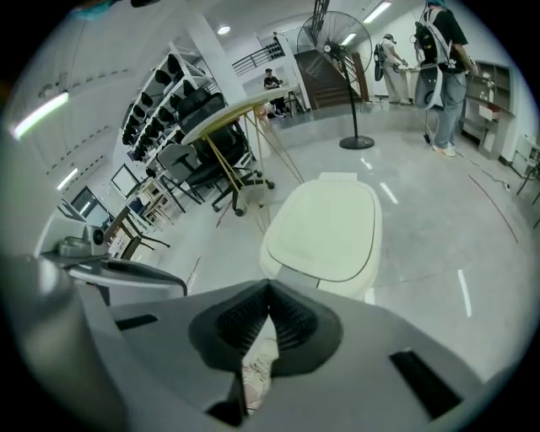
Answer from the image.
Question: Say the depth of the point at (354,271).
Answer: 15.7 centimeters

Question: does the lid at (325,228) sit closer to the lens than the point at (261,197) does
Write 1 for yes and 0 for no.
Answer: 1

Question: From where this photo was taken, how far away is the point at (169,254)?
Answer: 112.8 centimeters

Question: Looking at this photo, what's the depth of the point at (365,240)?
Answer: 17.8 centimeters

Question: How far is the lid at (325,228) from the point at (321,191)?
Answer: 10.4 centimeters

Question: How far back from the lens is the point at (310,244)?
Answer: 21.6 centimeters

